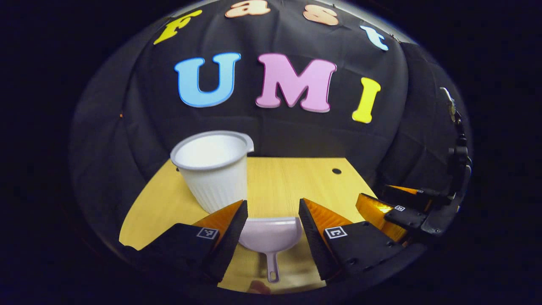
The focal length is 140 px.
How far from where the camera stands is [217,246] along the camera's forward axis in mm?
58

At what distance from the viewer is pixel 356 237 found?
5.6 cm

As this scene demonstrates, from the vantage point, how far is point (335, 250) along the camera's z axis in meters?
0.050

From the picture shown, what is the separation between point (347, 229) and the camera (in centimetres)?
6.6

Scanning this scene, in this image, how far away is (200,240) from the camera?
5.7 centimetres
